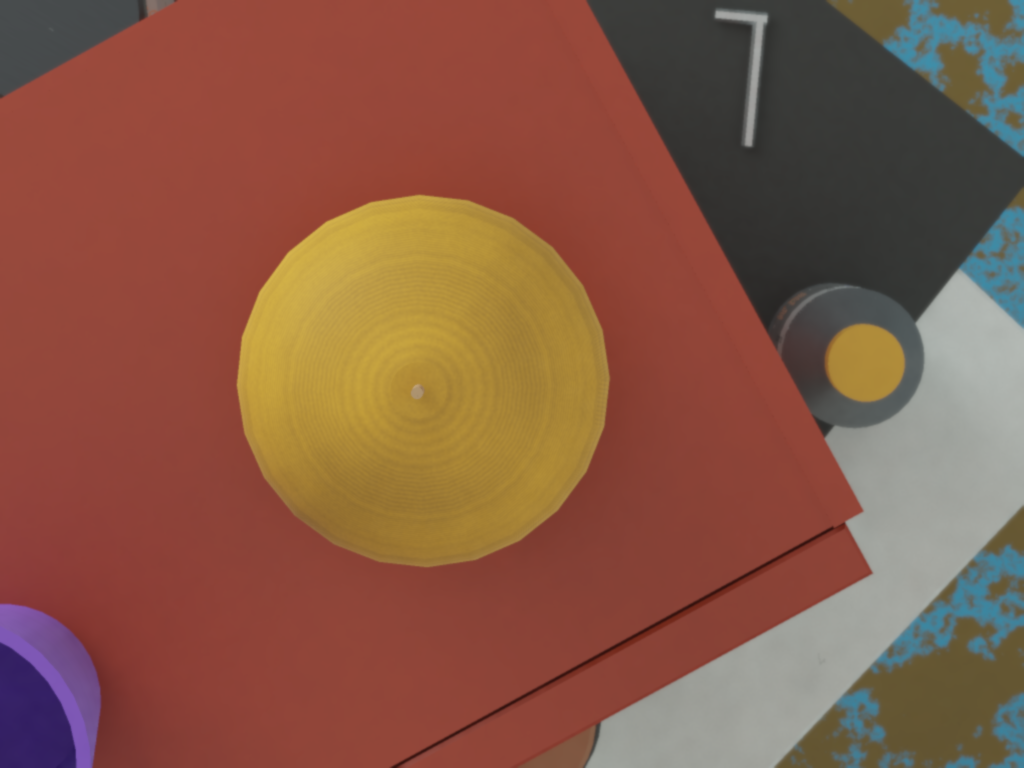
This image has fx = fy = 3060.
camera to pixel [707, 628] distance pls
Answer in cm. -> 73.6 cm.
The bottle near [849, 353]: more than 150 cm from the lens or not? -> No.
The hex key near [753, 65] is less than 60 cm from camera, true? -> No.
In this image, which is closer: pixel [856, 355] or pixel [1010, 311]? -> Pixel [856, 355].
how far apart pixel [159, 8] and the hex key near [753, 65]
Answer in cm. -> 25.9 cm.
From the camera's point of view, which is nearer: pixel [662, 725] or pixel [318, 385]? -> Pixel [318, 385].
